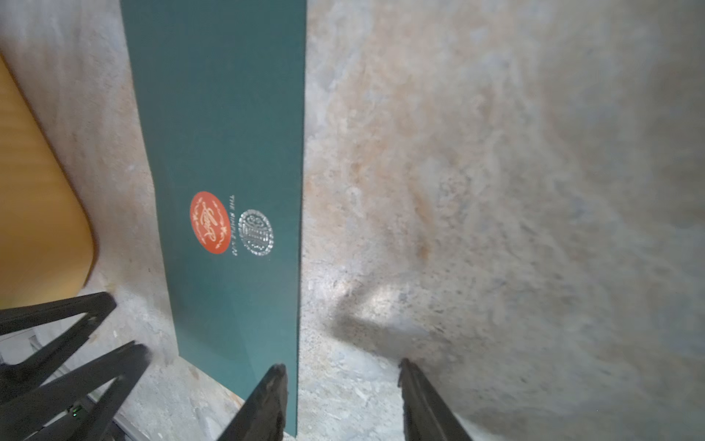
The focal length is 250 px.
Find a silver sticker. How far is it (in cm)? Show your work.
Location: (255, 232)
Edge pixels: (245, 211), (266, 254)
Size in pixels = √((266 − 245)² + (254 − 211)²) = 48 px
True size ≈ 2.2 cm
Depth = focal length × true size ÷ size in pixels = 250 × 2.2 ÷ 48 = 11.5 cm
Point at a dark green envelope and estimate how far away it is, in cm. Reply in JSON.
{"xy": [216, 54], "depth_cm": 10.6}
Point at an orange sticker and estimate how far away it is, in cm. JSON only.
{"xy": [209, 221], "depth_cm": 13.6}
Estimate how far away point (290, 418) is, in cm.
14.2
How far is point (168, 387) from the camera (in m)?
0.219
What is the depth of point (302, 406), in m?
0.134
